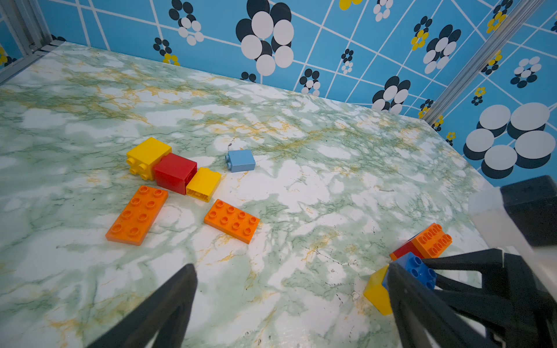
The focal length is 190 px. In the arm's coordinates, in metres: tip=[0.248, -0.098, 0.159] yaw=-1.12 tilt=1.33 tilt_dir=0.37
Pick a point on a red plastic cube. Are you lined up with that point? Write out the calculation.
Red plastic cube: pixel (174, 173)
Spot straight below the gripper: (238, 334)
Offset right in the image: about -0.114 m
Offset up in the image: about 0.141 m
Image right, in the arm's axes = (cos(yaw), sin(yaw)) = (cos(-1.12), sin(-1.12)) = (0.436, -0.900)
Image up, in the arm's axes = (-sin(yaw), cos(yaw)) = (0.900, 0.436)
Move = offset right * image right + offset up * image up = -0.114 * (0.436, -0.900) + 0.141 * (0.900, 0.436) = (0.077, 0.164) m
New position = tip + move = (0.248, -0.098) + (0.077, 0.164) = (0.325, 0.066) m
Length of the move = sqrt(0.077^2 + 0.164^2) = 0.181 m
Lined up (within 0.02 m)? 0.181 >= 0.02, so no
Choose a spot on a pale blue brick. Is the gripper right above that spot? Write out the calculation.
Pale blue brick: pixel (241, 161)
Spot straight below the gripper: (238, 334)
Offset right in the image: about -0.037 m
Offset up in the image: about 0.203 m
Image right, in the arm's axes = (cos(yaw), sin(yaw)) = (cos(-1.12), sin(-1.12)) = (0.436, -0.900)
Image up, in the arm's axes = (-sin(yaw), cos(yaw)) = (0.900, 0.436)
Move = offset right * image right + offset up * image up = -0.037 * (0.436, -0.900) + 0.203 * (0.900, 0.436) = (0.167, 0.122) m
New position = tip + move = (0.248, -0.098) + (0.167, 0.122) = (0.415, 0.024) m
Length of the move = sqrt(0.167^2 + 0.122^2) = 0.207 m
Lined up (within 0.02 m)? 0.207 >= 0.02, so no
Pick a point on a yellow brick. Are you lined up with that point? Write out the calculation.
Yellow brick: pixel (148, 157)
Spot straight below the gripper: (238, 334)
Offset right in the image: about -0.152 m
Offset up in the image: about 0.156 m
Image right, in the arm's axes = (cos(yaw), sin(yaw)) = (cos(-1.12), sin(-1.12)) = (0.436, -0.900)
Image up, in the arm's axes = (-sin(yaw), cos(yaw)) = (0.900, 0.436)
Move = offset right * image right + offset up * image up = -0.152 * (0.436, -0.900) + 0.156 * (0.900, 0.436) = (0.074, 0.205) m
New position = tip + move = (0.248, -0.098) + (0.074, 0.205) = (0.322, 0.107) m
Length of the move = sqrt(0.074^2 + 0.205^2) = 0.218 m
Lined up (within 0.02 m)? 0.218 >= 0.02, so no
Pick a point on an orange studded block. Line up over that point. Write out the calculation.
Orange studded block: pixel (432, 241)
Spot straight below the gripper: (238, 334)
Offset right in the image: about 0.245 m
Offset up in the image: about 0.099 m
Image right, in the arm's axes = (cos(yaw), sin(yaw)) = (cos(-1.12), sin(-1.12)) = (0.436, -0.900)
Image up, in the arm's axes = (-sin(yaw), cos(yaw)) = (0.900, 0.436)
Move = offset right * image right + offset up * image up = 0.245 * (0.436, -0.900) + 0.099 * (0.900, 0.436) = (0.196, -0.177) m
New position = tip + move = (0.248, -0.098) + (0.196, -0.177) = (0.444, -0.275) m
Length of the move = sqrt(0.196^2 + (-0.177)^2) = 0.264 m
Already lined up (within 0.02 m)? 0.264 >= 0.02, so no
